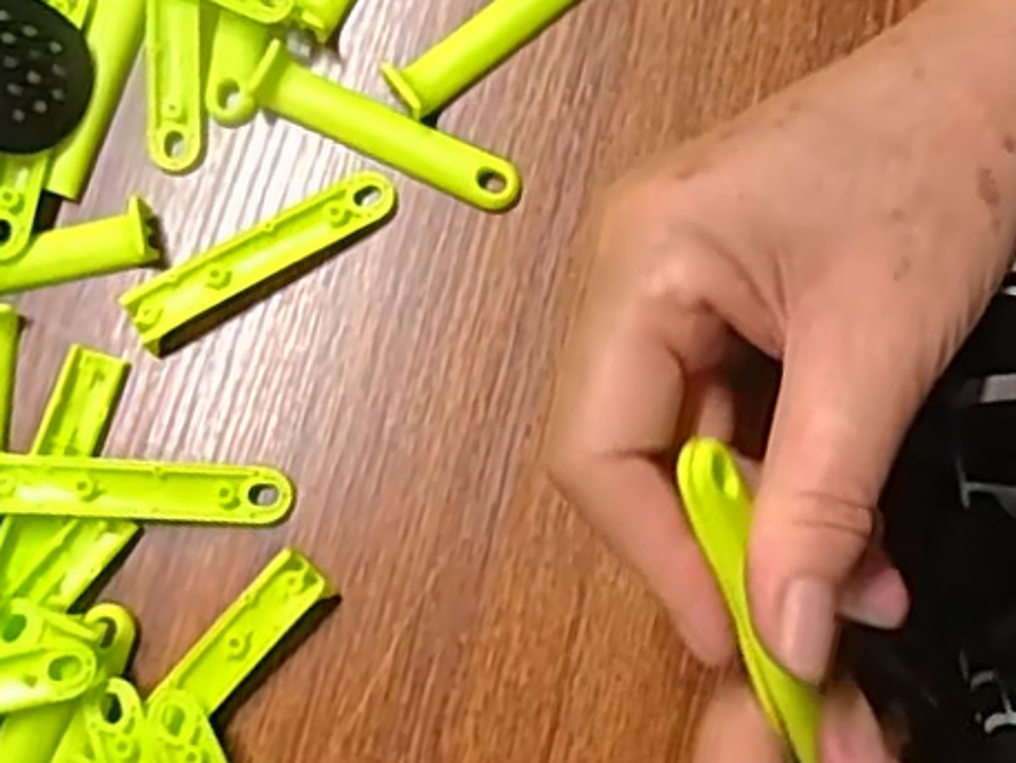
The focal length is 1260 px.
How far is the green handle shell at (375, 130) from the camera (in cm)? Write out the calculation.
Edges: (262, 74), (518, 201)
True size ≈ 7.7 cm
Apparent size = √((518 − 262)² + (201 − 74)²) = 286 px
Distance from the camera = focal length × true size ÷ apparent size = 1260 × 7.7 ÷ 286 = 33.9 cm
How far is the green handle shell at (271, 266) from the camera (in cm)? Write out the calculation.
Edges: (131, 328), (395, 190)
True size ≈ 7.9 cm
Apparent size = √((395 − 131)² + (328 − 190)²) = 298 px
Distance from the camera = focal length × true size ÷ apparent size = 1260 × 7.9 ÷ 298 = 33.4 cm
